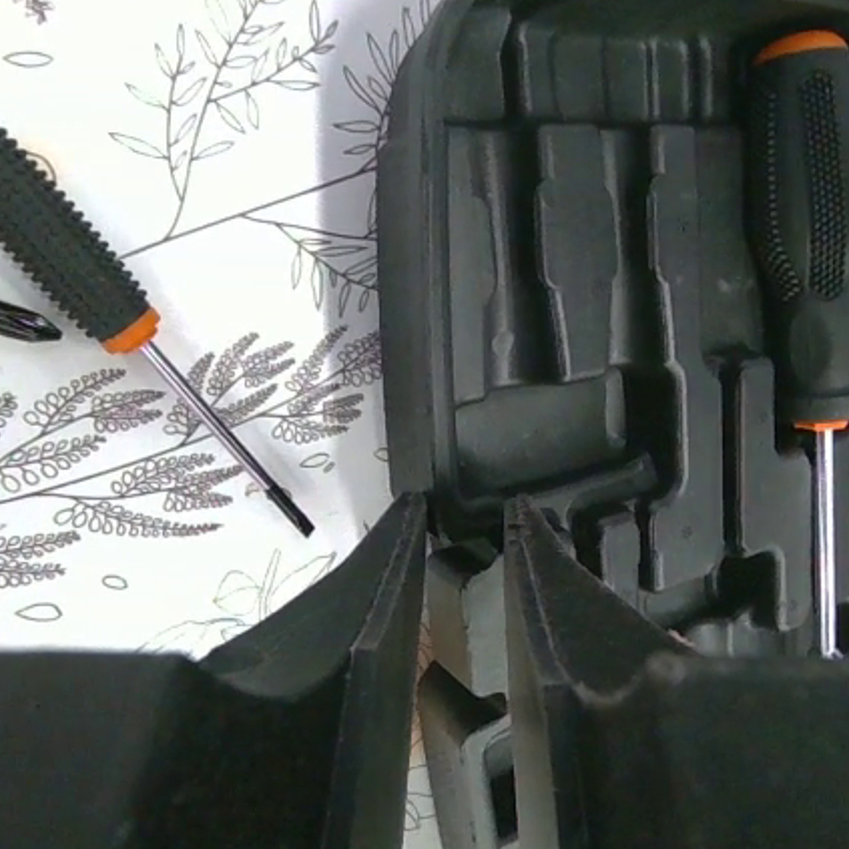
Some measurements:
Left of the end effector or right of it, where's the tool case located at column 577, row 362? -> right
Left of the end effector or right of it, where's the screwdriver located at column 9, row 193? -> left
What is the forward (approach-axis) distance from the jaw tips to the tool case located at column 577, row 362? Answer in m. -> 0.031 m
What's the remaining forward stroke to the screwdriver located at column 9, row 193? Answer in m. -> 0.021 m
